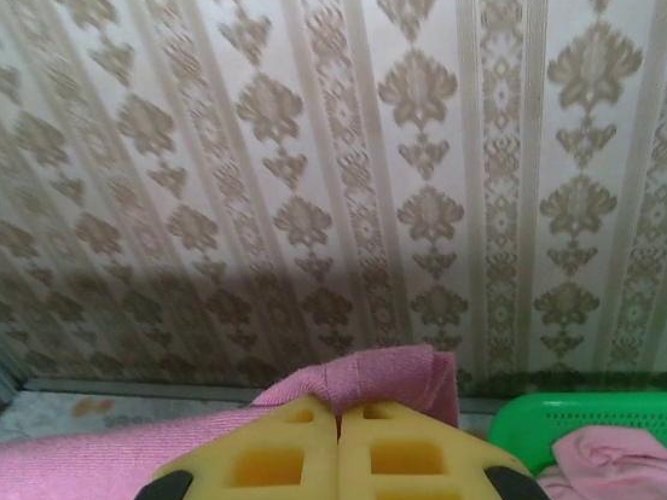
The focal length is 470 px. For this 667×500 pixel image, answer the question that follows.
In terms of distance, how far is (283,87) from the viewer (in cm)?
43.5

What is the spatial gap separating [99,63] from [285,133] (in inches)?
7.66

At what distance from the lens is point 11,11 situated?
1.426ft

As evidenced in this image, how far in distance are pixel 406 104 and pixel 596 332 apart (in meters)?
0.35

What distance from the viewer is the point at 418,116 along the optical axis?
0.43 metres

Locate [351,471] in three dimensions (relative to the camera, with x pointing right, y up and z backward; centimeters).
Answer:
(0.2, -3.0, -6.4)

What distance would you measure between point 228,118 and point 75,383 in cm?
62.4

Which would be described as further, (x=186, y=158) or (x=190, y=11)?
(x=186, y=158)

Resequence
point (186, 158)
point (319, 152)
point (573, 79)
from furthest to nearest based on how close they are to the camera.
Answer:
point (186, 158) → point (319, 152) → point (573, 79)

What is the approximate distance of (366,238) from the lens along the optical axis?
0.53 m

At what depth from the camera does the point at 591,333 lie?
553mm

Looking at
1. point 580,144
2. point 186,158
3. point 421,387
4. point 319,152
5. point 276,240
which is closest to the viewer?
point 421,387

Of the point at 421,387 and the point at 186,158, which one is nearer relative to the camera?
the point at 421,387

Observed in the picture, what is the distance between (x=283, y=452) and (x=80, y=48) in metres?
0.50

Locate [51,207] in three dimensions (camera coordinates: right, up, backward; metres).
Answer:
(-0.359, 0.055, -0.592)

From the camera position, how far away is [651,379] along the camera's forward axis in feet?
1.91

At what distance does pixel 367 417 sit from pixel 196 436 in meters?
0.04

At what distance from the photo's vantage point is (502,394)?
65.4 centimetres

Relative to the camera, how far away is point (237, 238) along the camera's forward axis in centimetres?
56.6

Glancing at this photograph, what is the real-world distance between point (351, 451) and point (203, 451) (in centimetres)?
2.2

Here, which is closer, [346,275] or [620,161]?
[620,161]

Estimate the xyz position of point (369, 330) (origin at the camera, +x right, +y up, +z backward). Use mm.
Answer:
(46, -105, -623)

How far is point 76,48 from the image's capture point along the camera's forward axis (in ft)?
1.47
